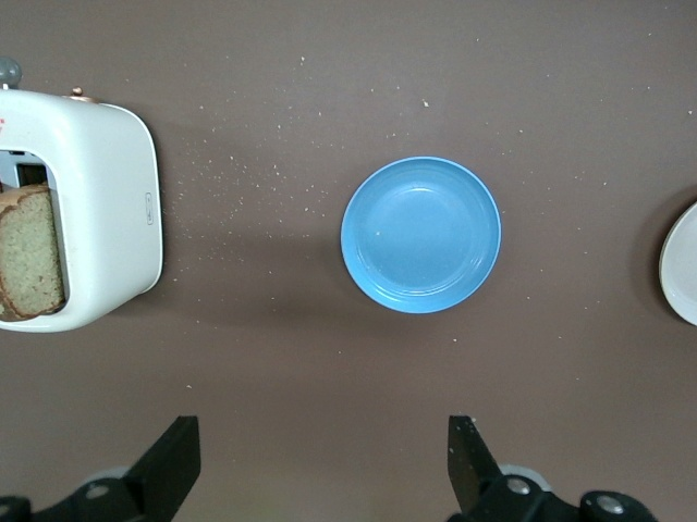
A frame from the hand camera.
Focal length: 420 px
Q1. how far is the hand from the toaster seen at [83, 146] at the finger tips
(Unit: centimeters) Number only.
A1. 35.5

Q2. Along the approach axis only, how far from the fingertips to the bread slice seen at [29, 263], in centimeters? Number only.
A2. 19.4

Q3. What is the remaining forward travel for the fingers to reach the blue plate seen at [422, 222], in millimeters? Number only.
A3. 380

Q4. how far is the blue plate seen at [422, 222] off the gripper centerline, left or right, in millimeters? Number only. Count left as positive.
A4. -98

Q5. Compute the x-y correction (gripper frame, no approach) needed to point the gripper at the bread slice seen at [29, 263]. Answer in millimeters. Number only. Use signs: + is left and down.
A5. +263, -47

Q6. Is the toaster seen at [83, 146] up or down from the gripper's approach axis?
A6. up

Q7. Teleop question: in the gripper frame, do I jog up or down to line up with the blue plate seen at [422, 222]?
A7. up

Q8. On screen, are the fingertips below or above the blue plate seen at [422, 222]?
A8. below

